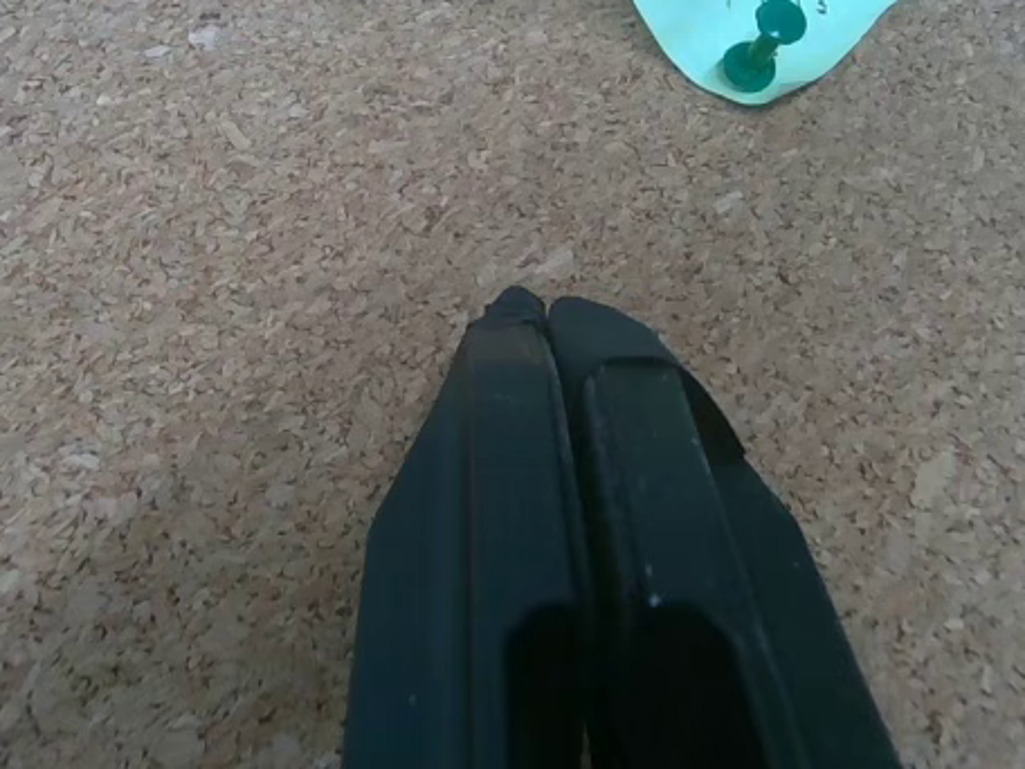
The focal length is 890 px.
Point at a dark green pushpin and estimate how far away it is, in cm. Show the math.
Location: (781, 21)
Opposite edges: (734, 87), (794, 3)
Apparent span = √((794 - 734)² + (87 - 3)²) = 103 px
Actual span ≈ 1.4 cm
Distance from the camera = focal length · actual span / apparent span = 890 · 1.4 / 103 = 12.1 cm
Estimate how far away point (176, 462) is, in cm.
9.5
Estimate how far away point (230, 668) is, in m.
0.09
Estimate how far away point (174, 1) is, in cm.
13.0
